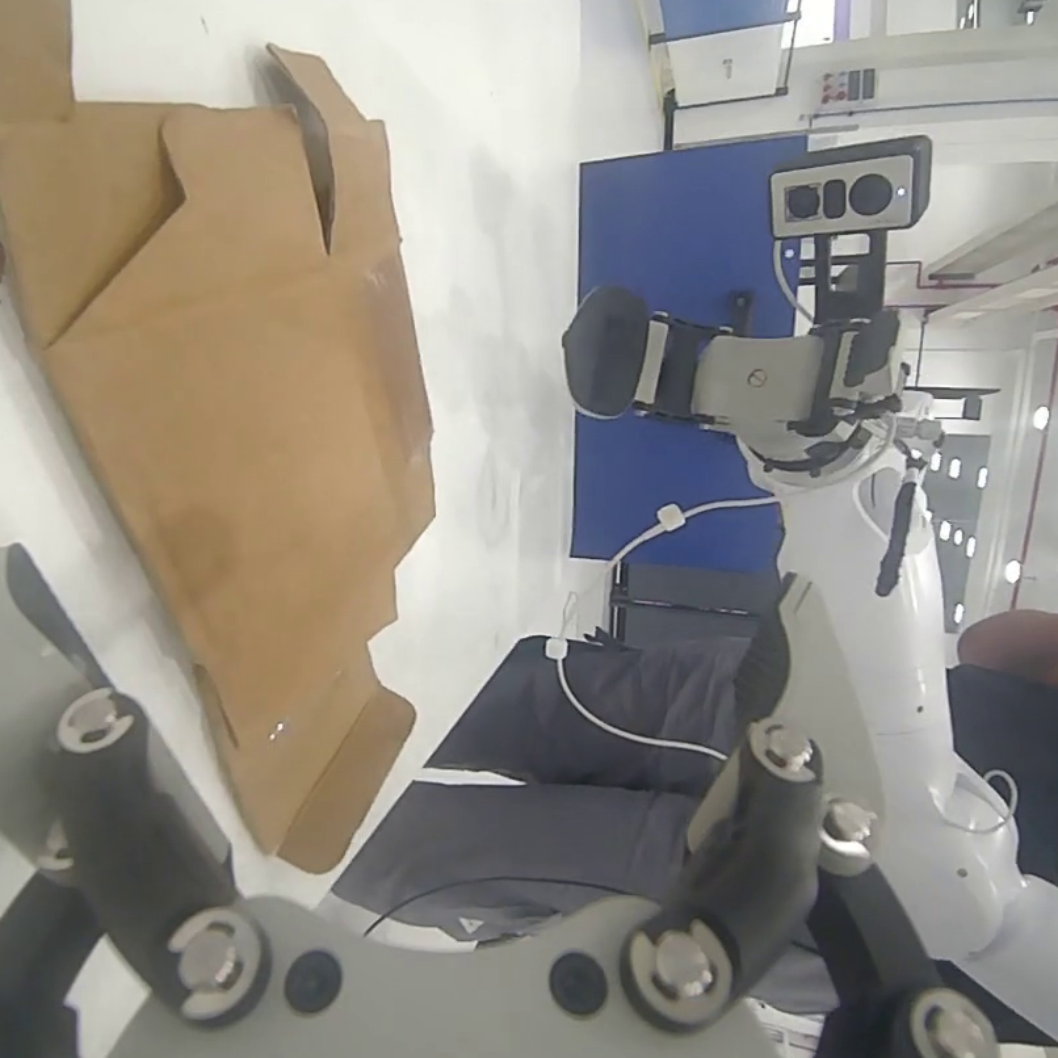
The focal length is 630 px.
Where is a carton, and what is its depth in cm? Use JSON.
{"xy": [217, 378], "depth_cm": 15.2}
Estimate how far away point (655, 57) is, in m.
4.35
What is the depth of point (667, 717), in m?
0.82
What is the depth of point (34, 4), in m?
0.10
